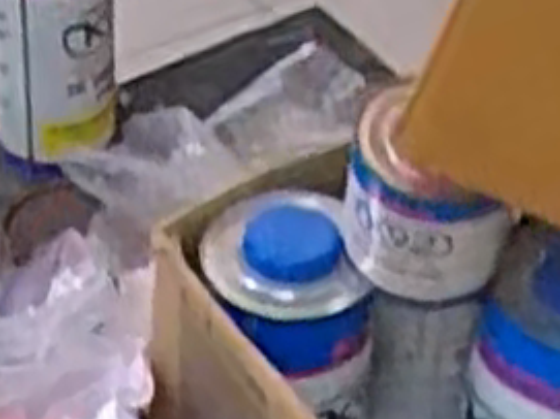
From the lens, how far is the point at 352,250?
699mm

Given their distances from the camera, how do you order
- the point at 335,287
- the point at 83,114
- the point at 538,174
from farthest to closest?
1. the point at 83,114
2. the point at 335,287
3. the point at 538,174

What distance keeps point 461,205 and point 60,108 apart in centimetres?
44.0

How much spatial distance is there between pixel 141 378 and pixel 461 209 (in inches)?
7.84

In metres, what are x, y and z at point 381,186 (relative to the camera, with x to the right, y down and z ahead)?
(0.043, -0.010, 0.649)

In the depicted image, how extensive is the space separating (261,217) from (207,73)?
1.534ft

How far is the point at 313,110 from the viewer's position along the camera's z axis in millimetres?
1088

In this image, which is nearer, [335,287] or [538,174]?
[538,174]

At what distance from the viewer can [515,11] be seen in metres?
0.57

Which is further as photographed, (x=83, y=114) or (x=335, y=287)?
(x=83, y=114)

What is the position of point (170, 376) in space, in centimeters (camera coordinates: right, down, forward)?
(-5.2, 8.0, 73.1)

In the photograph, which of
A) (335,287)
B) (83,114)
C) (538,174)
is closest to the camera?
(538,174)

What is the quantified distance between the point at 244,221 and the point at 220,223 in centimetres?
1.2

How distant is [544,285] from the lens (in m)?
0.71

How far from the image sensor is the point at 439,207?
0.64 m

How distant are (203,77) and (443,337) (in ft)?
1.49

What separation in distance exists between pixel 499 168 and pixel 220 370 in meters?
0.16

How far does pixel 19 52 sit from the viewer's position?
99.6 centimetres

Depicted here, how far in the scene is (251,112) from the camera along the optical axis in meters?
1.09

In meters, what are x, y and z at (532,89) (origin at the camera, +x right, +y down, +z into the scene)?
(0.098, -0.047, 0.600)

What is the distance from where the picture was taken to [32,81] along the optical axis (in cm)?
100.8

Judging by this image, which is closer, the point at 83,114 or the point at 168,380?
the point at 168,380

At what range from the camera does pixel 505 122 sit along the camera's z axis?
611 mm
